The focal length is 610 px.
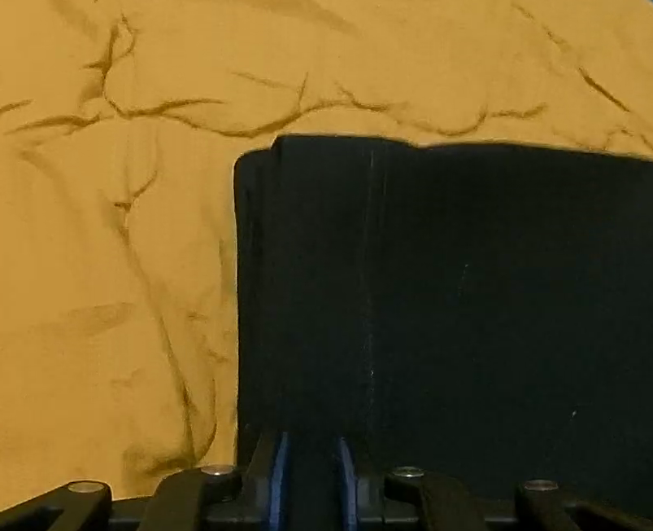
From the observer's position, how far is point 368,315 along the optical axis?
171mm

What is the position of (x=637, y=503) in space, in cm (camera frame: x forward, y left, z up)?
(14.7, -9.0, -6.7)

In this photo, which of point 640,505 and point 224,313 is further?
point 224,313

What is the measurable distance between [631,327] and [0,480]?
199 millimetres

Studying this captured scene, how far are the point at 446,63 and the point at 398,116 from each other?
0.275 feet

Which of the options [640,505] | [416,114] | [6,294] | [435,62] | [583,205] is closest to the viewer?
[640,505]

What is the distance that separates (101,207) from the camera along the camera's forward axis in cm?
22.2

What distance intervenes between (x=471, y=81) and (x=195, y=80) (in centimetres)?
16.9

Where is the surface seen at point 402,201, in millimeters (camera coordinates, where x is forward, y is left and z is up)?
(197, -25, 21)

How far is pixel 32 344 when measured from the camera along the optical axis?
171 millimetres

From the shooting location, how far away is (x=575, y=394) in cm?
16.6

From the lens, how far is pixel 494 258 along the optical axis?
191 millimetres

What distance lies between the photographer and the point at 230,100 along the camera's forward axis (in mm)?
289

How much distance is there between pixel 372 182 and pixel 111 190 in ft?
0.35

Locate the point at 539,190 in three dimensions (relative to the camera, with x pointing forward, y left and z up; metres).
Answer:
(0.215, -0.079, 0.029)

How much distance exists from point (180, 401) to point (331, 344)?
4.7cm

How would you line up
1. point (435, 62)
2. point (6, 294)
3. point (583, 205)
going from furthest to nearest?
point (435, 62), point (583, 205), point (6, 294)

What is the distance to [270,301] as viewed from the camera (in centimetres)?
17.5

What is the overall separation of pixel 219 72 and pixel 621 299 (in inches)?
8.80

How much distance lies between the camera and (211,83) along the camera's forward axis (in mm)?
295

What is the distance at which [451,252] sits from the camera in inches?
7.43

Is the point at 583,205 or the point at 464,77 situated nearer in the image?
the point at 583,205

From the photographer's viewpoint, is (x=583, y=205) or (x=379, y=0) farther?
(x=379, y=0)
